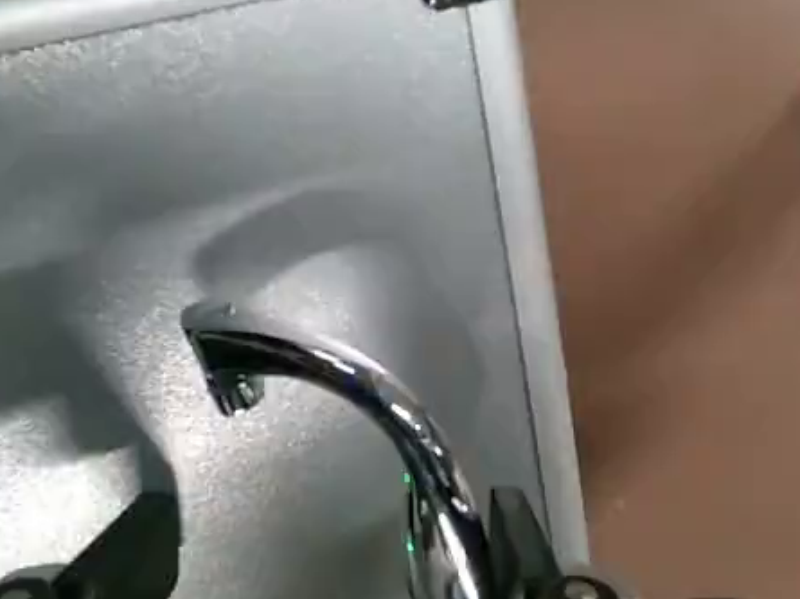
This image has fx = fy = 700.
- Aim at the folding handle seen at (383, 409) image vertical direction: up
- left/right shift for the folding handle seen at (383, 409) (cm; use signs: + is right): +1.2
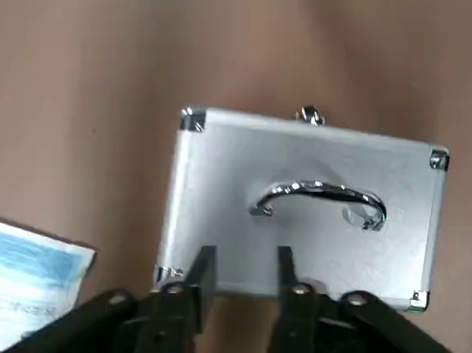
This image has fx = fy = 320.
- Aim at the small latch seen at (309, 114) image vertical direction: up
- left/right shift for the small latch seen at (309, 114) (cm; use signs: + is right): +5.2
